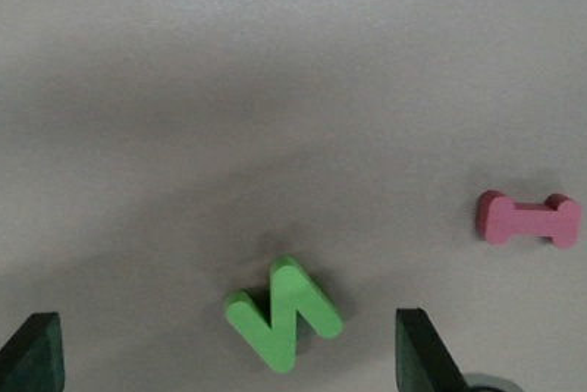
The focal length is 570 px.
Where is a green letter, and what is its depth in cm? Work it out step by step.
Location: (285, 313)
Opposite edges: (247, 343), (318, 289)
Size in the image = √((318 − 247)² + (343 − 289)²) = 89 px
Physical size ≈ 3.0 cm
Depth = focal length × physical size ÷ size in the image = 570 × 3.0 ÷ 89 = 19.2 cm
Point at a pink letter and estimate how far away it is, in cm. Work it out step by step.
Location: (527, 220)
Opposite edges: (476, 216), (579, 222)
Size in the image = √((579 − 476)² + (222 − 216)²) = 103 px
Physical size ≈ 3.4 cm
Depth = focal length × physical size ÷ size in the image = 570 × 3.4 ÷ 103 = 18.8 cm
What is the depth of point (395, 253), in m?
0.19
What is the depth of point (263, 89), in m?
0.18
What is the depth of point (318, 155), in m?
0.19
